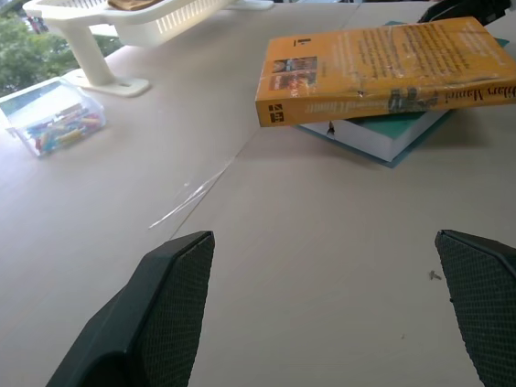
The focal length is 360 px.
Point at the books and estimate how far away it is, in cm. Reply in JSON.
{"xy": [390, 70], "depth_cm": 32.2}
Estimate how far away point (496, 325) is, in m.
0.075
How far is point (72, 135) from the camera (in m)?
0.415
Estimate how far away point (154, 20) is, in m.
0.462
